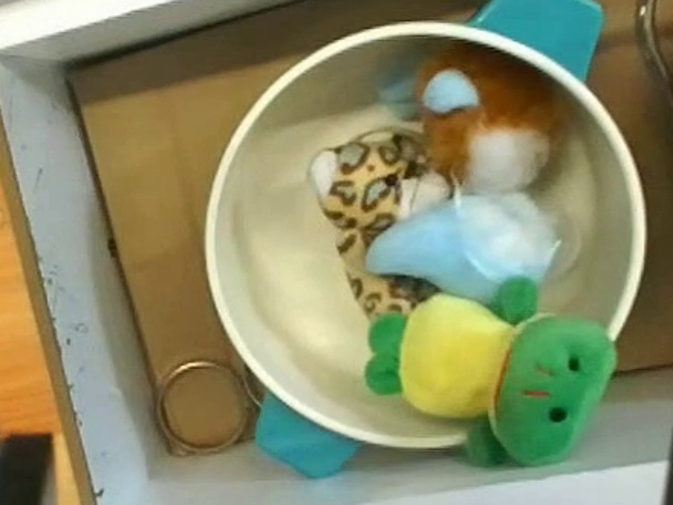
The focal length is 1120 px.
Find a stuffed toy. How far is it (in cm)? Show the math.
Location: (491, 106)
Edge pixels: (416, 96), (550, 148)
Size in pixels = sqrt((550 - 416)^2 + (148 - 96)^2) = 144 px
Physical size: about 4.2 cm
Distance from the camera = focal length * physical size / size in pixels = 1120 * 4.2 / 144 = 32.7 cm
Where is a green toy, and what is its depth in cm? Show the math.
Location: (505, 366)
Edge pixels: (413, 312), (584, 426)
Size in pixels = sqrt((584 - 413)^2 + (426 - 312)^2) = 206 px
Physical size: about 6.1 cm
Distance from the camera = focal length * physical size / size in pixels = 1120 * 6.1 / 206 = 33.2 cm
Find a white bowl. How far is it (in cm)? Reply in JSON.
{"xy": [286, 309], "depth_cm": 37.0}
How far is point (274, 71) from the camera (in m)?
0.384
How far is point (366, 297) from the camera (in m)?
0.369
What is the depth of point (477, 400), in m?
0.337
